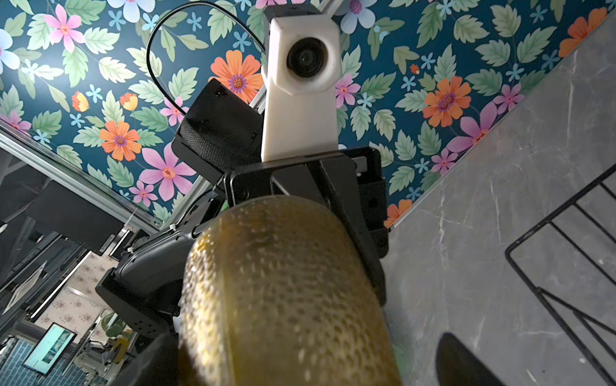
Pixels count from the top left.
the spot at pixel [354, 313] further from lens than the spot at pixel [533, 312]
no
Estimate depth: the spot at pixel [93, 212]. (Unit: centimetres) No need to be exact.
81
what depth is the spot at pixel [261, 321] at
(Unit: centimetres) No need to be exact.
8
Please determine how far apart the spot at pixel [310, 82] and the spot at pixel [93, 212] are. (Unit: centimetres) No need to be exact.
86
